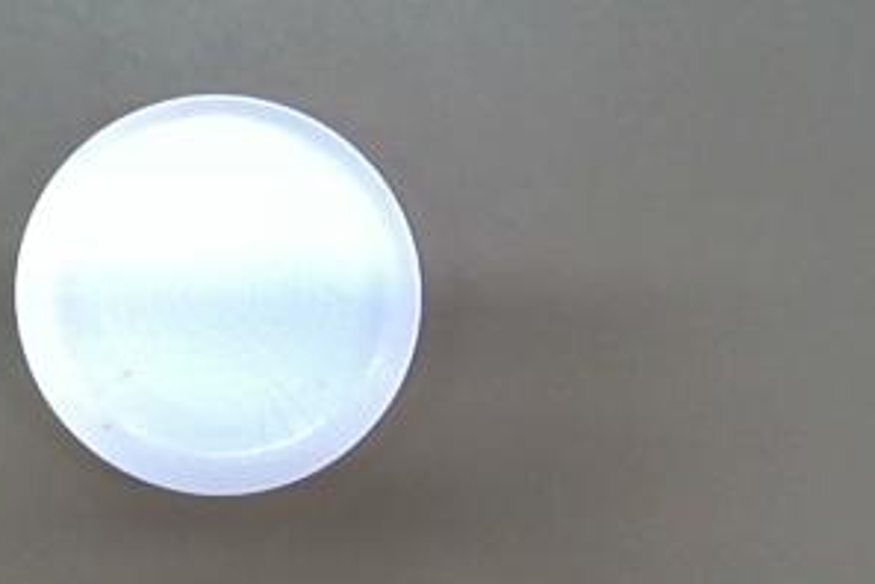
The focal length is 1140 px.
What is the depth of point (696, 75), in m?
0.518
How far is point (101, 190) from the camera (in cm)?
51.7
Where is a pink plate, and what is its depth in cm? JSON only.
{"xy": [222, 299], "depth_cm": 53.3}
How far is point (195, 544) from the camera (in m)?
0.567
